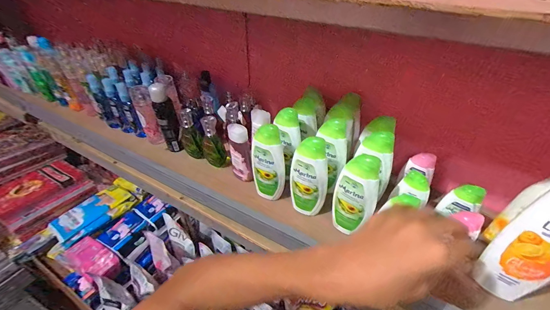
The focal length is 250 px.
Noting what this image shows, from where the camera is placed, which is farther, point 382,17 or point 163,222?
point 163,222

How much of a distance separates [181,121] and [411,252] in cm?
48.6

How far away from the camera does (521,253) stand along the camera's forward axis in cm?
32.3

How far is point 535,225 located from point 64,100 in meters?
1.10

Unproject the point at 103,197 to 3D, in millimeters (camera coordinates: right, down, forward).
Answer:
(-589, 145, 871)

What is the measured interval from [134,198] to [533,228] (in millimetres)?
974

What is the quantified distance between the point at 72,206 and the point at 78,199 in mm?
29

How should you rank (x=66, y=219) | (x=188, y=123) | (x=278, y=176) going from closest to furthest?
(x=278, y=176)
(x=188, y=123)
(x=66, y=219)

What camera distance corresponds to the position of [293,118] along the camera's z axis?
45.6cm

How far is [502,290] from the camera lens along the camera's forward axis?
36.3 cm

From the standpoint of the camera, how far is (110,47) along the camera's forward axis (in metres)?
0.71

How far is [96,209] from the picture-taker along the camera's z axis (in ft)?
2.68

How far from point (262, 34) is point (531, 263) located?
62.6 centimetres

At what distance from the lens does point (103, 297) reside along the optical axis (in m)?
0.64

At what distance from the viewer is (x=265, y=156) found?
17.58 inches

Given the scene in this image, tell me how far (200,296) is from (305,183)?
0.754 ft

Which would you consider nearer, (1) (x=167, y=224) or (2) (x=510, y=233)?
(2) (x=510, y=233)

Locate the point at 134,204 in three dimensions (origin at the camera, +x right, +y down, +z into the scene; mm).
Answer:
(-473, 164, 852)

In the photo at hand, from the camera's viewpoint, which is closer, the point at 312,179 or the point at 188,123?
the point at 312,179

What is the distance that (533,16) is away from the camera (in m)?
0.17

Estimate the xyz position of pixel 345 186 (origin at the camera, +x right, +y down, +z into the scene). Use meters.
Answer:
(0.112, 0.049, 0.398)

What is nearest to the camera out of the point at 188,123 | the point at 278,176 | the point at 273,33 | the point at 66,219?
the point at 278,176

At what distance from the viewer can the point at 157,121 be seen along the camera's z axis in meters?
0.58
